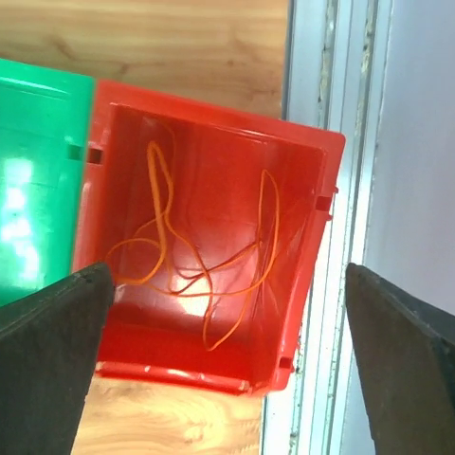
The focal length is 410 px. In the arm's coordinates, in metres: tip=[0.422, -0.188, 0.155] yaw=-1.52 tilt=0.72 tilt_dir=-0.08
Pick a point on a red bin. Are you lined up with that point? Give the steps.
Red bin: at (316, 142)
Where the gripper would land if it went straight down: (211, 220)
Gap right in the picture: about 0.050 m
Gap up in the picture: about 0.049 m
Picture right, in the arm's axes = (cos(yaw), sin(yaw)) = (cos(-1.52), sin(-1.52)) = (0.051, -0.999)
Picture up, in the arm's axes = (-sin(yaw), cos(yaw)) = (0.999, 0.051)
Move = gap right * picture right + gap up * picture up = 0.050 * (0.051, -0.999) + 0.049 * (0.999, 0.051) = (0.052, -0.047) m
Goal = tip + move = (0.422, -0.188) + (0.052, -0.047) = (0.474, -0.235) m
Length of the move = sqrt(0.052^2 + (-0.047)^2) = 0.070 m
Lined up (within 0.02 m)? 0.070 >= 0.02, so no
